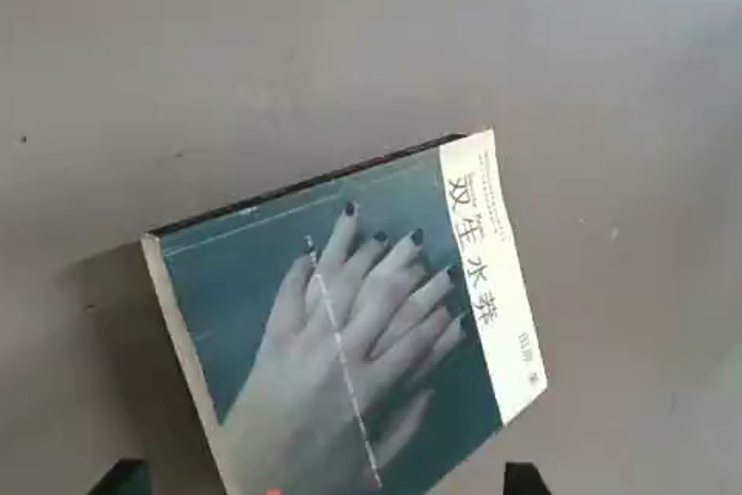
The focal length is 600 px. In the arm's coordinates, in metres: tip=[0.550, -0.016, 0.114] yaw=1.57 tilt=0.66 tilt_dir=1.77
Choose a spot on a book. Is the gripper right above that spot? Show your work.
Book: pixel (346, 363)
Going straight down, the gripper lands at: (210, 412)
Gap right in the image ≈ 0.066 m
Gap up in the image ≈ 0.011 m
Image right, in the arm's axes = (cos(yaw), sin(yaw)) = (cos(1.57), sin(1.57)) = (0.001, 1.000)
Image up, in the arm's axes = (-sin(yaw), cos(yaw)) = (-1.000, 0.001)
Move = gap right * image right + gap up * image up = 0.066 * (0.001, 1.000) + 0.011 * (-1.000, 0.001) = (-0.011, 0.066) m
New position = tip + move = (0.550, -0.016) + (-0.011, 0.066) = (0.539, 0.050) m
Length of the move = sqrt((-0.011)^2 + 0.066^2) = 0.067 m
Lined up (within 0.02 m)? 0.067 >= 0.02, so no
